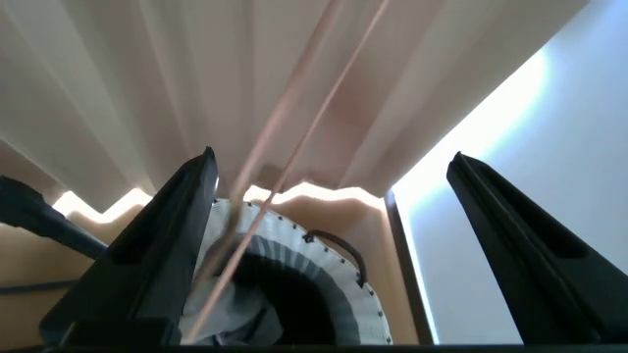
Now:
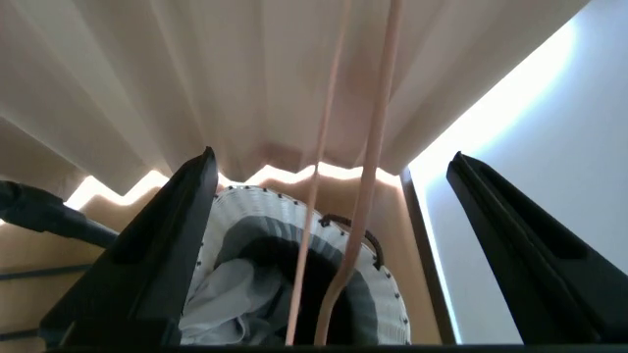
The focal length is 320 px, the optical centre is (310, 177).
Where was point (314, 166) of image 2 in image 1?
[299, 186]
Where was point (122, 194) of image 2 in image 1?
[101, 212]
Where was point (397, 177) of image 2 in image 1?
[381, 200]
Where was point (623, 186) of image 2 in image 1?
[592, 203]
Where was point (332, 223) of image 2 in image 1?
[315, 238]
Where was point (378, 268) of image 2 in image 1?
[361, 285]
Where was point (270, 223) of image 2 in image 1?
[253, 239]
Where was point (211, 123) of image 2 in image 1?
[197, 139]
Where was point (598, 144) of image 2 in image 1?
[567, 164]
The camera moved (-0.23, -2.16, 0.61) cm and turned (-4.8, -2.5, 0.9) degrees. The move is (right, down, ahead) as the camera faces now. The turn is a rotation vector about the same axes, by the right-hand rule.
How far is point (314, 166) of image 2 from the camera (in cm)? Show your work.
Same point in image 1: (299, 186)
Lens distortion: small
Without the rotation = (299, 186) rotated by (4.8, 2.5, -0.9) degrees = (313, 159)
Shift in y = 159 - 166 = -7 px, too small to triangulate
Estimated depth ≈ 112.1 cm
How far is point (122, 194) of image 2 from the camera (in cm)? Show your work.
Same point in image 1: (101, 212)
Lens distortion: small
Without the rotation = (101, 212) rotated by (4.8, 2.5, -0.9) degrees = (122, 188)
Shift in y = 188 - 194 = -6 px, too small to triangulate
Estimated depth ≈ 95.5 cm
